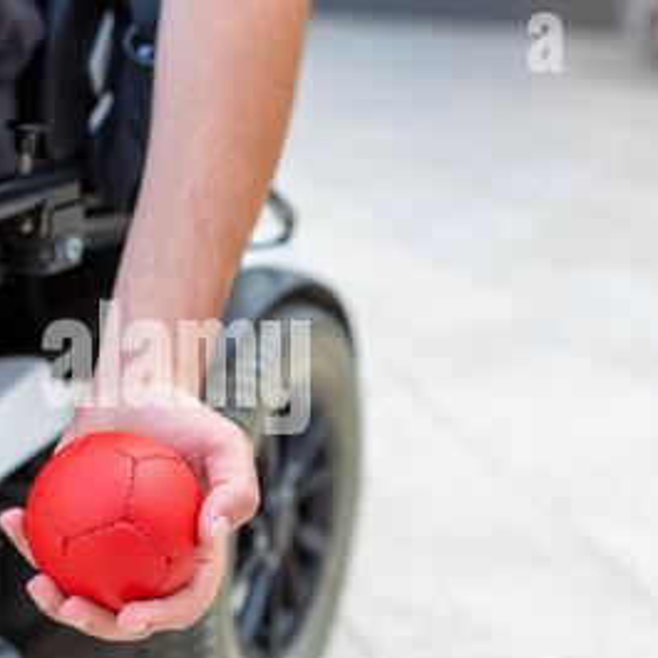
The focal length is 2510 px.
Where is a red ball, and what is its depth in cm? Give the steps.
Location: (115, 520)
Edges: (31, 500), (197, 537)
Apparent size = √((197 − 31)² + (537 − 500)²) = 170 px
Actual size ≈ 8.1 cm
Depth = focal length × actual size / apparent size = 2510 × 8.1 / 170 = 119.6 cm
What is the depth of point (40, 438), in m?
1.699
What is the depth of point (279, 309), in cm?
182.7
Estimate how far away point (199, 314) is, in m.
1.308
